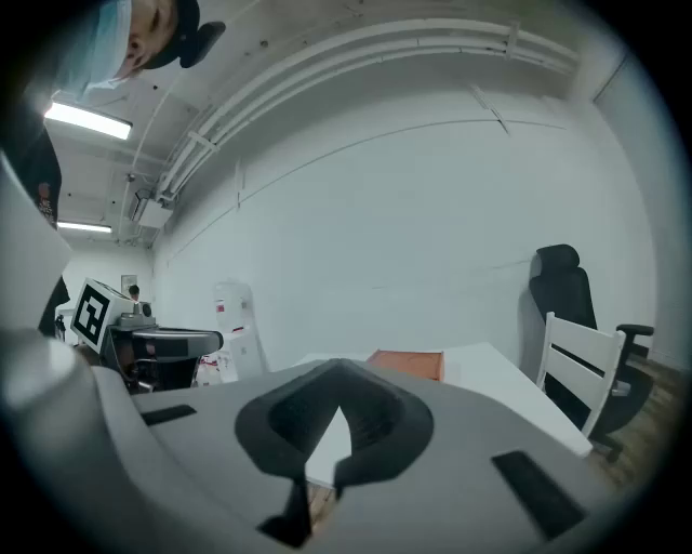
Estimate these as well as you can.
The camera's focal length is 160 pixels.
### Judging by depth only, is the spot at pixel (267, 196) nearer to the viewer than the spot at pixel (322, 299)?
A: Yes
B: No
B

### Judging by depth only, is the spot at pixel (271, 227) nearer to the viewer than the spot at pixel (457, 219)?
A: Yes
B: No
B

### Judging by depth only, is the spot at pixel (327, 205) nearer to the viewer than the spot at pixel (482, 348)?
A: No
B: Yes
A

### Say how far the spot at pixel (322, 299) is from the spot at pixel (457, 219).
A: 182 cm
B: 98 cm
B

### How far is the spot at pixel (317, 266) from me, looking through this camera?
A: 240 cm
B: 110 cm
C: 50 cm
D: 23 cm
B

